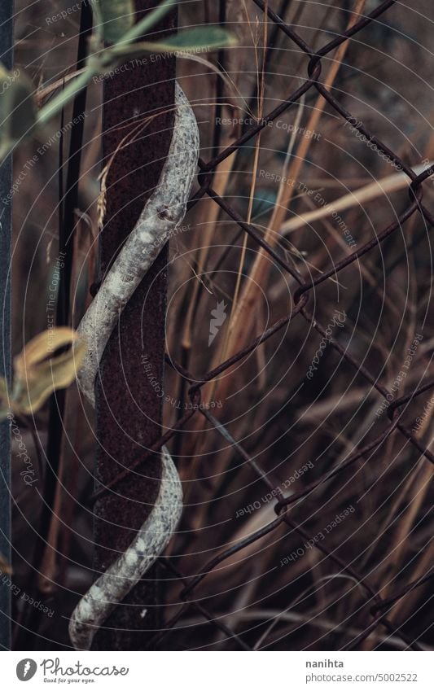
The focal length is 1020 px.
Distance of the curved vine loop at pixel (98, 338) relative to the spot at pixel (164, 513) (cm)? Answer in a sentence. The real-world distance between the spot at pixel (164, 513) and the curved vine loop at pixel (98, 338) is approximately 6.0 cm.
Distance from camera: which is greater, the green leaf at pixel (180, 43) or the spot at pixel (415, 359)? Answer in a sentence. For the green leaf at pixel (180, 43) versus the spot at pixel (415, 359), the deeper object is the spot at pixel (415, 359).
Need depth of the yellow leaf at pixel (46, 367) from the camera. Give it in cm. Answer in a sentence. The yellow leaf at pixel (46, 367) is at a depth of 33.8 cm.
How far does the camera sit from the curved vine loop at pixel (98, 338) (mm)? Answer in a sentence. The estimated depth of the curved vine loop at pixel (98, 338) from the camera is 324 mm.
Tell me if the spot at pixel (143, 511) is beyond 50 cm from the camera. nope
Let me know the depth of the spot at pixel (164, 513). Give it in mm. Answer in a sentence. The camera is separated from the spot at pixel (164, 513) by 331 mm.
